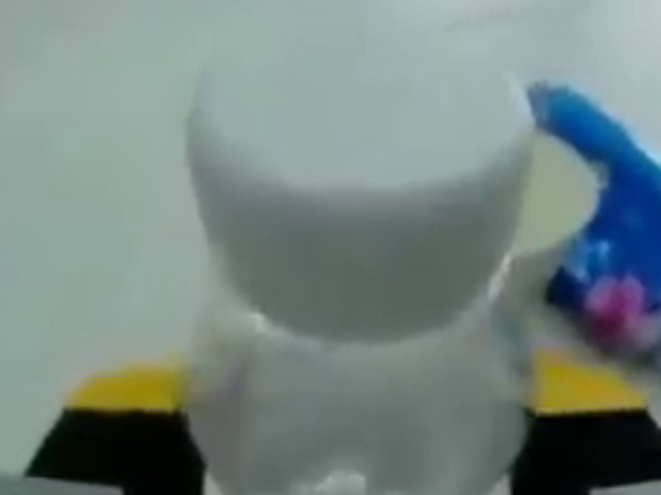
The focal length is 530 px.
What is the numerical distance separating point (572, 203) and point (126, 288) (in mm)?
204

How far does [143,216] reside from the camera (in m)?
0.28

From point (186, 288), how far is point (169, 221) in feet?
0.16

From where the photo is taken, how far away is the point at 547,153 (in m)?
0.18

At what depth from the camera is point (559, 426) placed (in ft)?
0.27

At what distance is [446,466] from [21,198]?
30.7cm

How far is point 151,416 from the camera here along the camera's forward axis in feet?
0.31

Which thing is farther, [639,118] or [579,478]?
[639,118]

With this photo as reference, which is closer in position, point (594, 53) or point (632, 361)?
point (632, 361)

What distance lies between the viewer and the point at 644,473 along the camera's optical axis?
6.3cm

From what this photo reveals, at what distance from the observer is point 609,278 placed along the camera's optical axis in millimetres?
215

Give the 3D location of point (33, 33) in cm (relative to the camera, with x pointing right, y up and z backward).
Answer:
(-31.7, 21.0, -46.5)

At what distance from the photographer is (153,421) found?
93mm

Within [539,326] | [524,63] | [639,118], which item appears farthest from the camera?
[524,63]

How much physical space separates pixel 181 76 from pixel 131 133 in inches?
3.15

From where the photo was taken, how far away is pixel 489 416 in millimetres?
79

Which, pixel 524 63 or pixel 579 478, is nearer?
pixel 579 478

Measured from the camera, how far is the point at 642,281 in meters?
0.20

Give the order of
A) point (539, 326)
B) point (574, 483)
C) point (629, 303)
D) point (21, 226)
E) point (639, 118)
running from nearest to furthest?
point (574, 483) < point (629, 303) < point (539, 326) < point (21, 226) < point (639, 118)

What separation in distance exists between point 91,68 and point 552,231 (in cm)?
39.7

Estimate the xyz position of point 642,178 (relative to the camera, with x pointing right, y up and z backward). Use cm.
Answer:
(14.7, 2.7, -22.0)

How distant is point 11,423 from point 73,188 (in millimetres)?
157

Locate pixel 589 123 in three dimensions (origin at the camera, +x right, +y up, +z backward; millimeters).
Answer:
(131, 58, -240)
